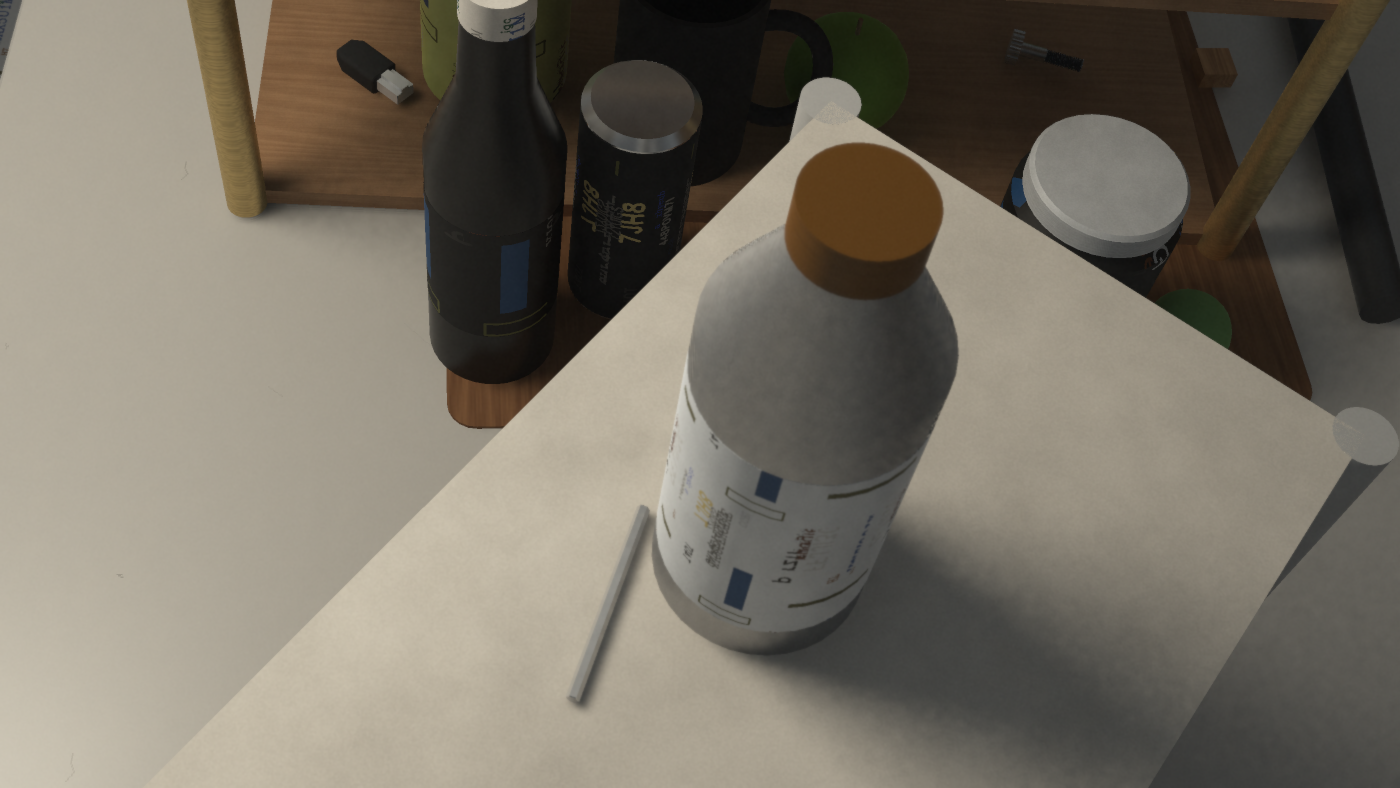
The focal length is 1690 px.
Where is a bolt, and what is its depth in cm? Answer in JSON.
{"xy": [1038, 53], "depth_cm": 92.9}
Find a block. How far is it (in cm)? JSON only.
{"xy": [1213, 67], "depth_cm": 95.5}
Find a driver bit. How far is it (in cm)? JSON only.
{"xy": [607, 604], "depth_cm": 44.9}
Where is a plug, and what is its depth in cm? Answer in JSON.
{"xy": [373, 70], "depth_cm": 86.9}
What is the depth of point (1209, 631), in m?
0.469
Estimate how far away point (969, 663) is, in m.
0.455
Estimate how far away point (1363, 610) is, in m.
0.791
